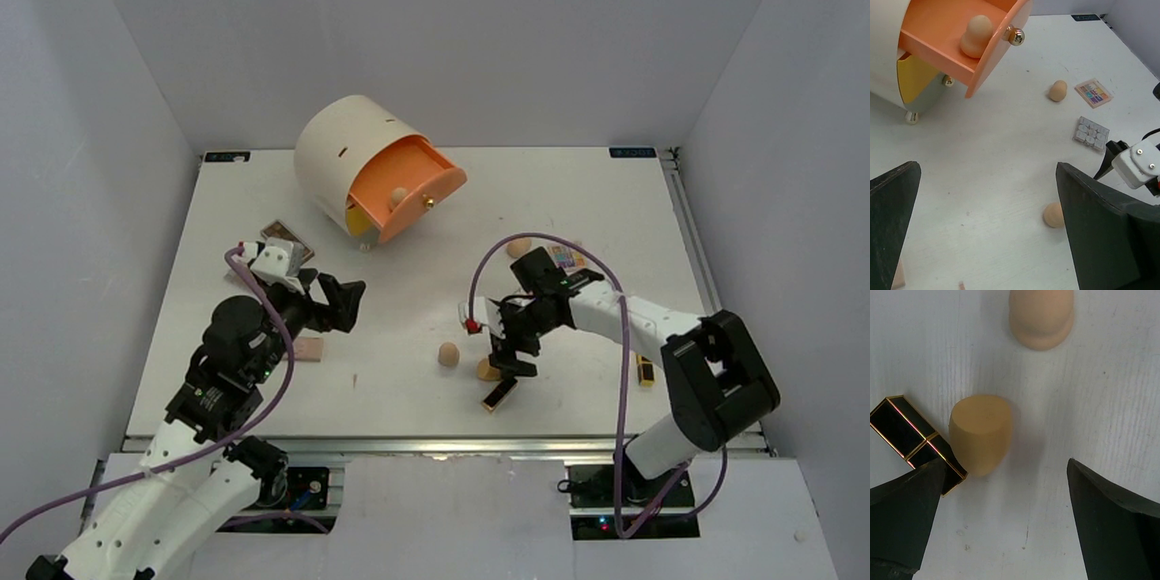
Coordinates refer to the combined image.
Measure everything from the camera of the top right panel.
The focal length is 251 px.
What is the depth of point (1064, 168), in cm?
13.6
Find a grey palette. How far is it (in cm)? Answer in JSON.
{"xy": [1091, 132], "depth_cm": 53.0}
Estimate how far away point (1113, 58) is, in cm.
71.8
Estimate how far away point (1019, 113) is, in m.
0.531
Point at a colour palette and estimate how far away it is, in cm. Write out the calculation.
Pixel: (1093, 92)
Endpoints: (1084, 82), (1103, 104)
Apparent size = √((1103 − 1084)² + (104 − 82)²) = 29 px
Real size ≈ 7.4 cm
Distance from the camera = focal length × real size ÷ apparent size = 251 × 7.4 ÷ 29 = 64.0 cm
